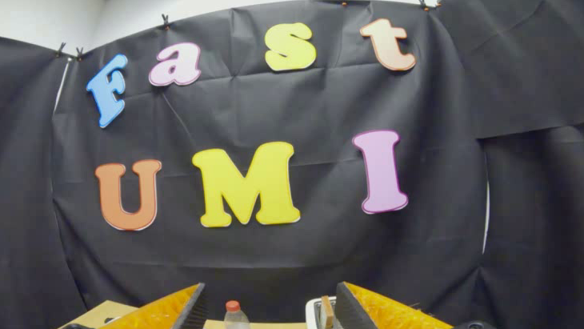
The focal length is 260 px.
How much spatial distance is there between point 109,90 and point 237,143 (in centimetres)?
71.9

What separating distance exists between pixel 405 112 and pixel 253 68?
1.900 ft

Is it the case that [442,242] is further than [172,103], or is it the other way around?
[172,103]

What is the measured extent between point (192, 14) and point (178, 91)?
1.801 ft

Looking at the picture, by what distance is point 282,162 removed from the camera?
85.5cm

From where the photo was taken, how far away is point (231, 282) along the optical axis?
798 mm

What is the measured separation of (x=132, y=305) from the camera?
77.6 centimetres

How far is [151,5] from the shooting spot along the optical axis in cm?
105.4

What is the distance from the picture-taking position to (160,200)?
0.845 metres

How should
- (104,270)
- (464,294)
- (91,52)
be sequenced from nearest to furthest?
(464,294) → (104,270) → (91,52)

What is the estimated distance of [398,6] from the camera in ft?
2.874

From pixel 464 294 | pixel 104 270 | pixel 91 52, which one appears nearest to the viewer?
pixel 464 294

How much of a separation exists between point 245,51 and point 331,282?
40.47 inches

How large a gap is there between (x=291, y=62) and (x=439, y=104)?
22.63 inches

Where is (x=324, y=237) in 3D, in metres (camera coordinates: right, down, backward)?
(0.109, 0.272, -0.811)

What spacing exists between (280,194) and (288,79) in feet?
1.532

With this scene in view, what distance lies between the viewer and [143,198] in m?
0.847

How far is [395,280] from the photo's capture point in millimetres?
799

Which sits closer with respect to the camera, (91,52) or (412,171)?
(412,171)

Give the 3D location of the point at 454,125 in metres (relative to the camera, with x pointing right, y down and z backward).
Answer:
(0.583, -0.166, -0.776)

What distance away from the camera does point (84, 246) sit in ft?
2.651

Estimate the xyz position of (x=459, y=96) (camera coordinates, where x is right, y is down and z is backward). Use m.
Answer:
(0.622, -0.293, -0.770)
